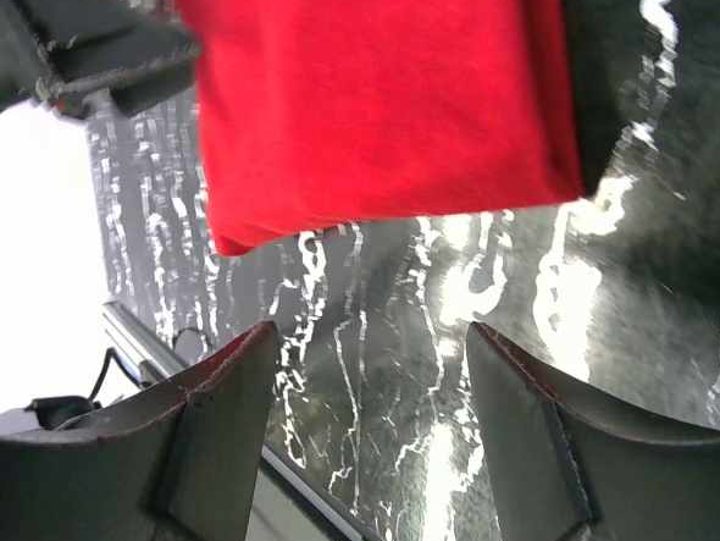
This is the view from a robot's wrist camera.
How much distance separates the camera from pixel x=580, y=188?
0.169 meters.
What distance is there between pixel x=557, y=32 and pixel x=228, y=241?
0.212 meters.
Estimate the camera's range to pixel x=228, y=241.
0.298 meters.
Find the depth of pixel x=11, y=62.
0.274 meters.
